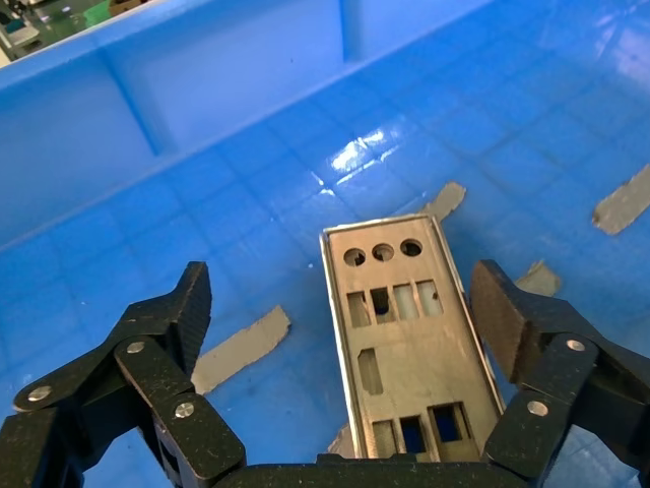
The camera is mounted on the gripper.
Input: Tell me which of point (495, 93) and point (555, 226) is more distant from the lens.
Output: That's point (495, 93).
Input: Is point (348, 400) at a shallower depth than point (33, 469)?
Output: no
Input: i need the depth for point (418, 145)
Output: Roughly 228 mm.
